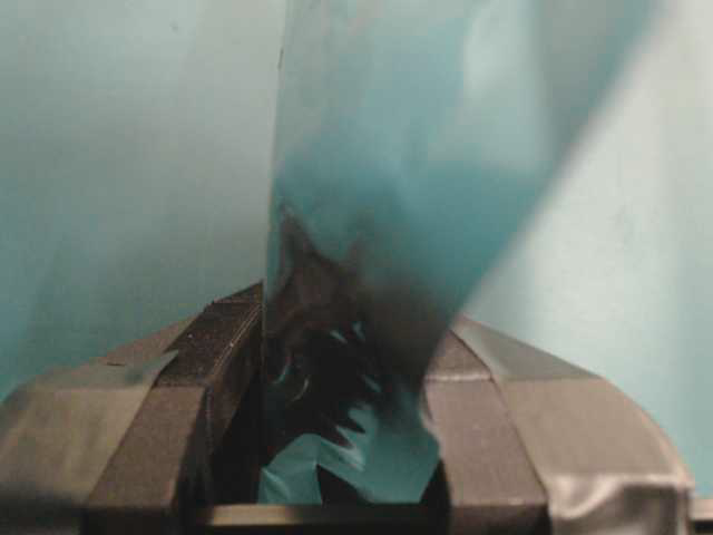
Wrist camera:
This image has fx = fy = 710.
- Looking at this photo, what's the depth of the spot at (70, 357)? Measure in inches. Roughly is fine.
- ~6 inches
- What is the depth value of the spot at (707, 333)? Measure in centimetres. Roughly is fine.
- ~19 centimetres
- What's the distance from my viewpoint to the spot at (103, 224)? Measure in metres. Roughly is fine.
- ~0.17 metres
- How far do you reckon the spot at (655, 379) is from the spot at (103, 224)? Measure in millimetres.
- ~147 millimetres
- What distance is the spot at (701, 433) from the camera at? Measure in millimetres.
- ~181 millimetres
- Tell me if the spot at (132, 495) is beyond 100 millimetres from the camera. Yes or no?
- no
